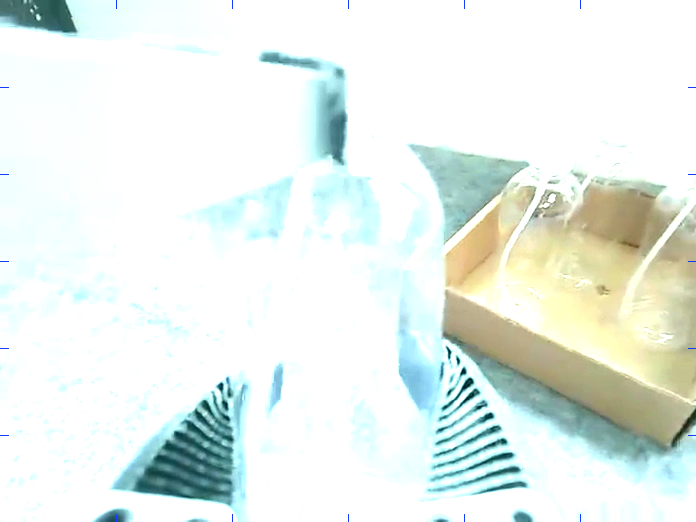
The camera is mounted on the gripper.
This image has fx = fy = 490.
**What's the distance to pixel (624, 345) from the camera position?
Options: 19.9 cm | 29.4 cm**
29.4 cm

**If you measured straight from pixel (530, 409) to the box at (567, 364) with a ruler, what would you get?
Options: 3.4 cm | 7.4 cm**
3.4 cm

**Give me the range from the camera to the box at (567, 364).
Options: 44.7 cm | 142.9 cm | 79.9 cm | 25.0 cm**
25.0 cm

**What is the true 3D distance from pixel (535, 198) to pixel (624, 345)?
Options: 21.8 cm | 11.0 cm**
11.0 cm

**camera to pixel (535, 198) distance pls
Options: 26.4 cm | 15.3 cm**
26.4 cm

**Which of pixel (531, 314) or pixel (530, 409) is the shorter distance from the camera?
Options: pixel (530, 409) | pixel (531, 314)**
pixel (530, 409)

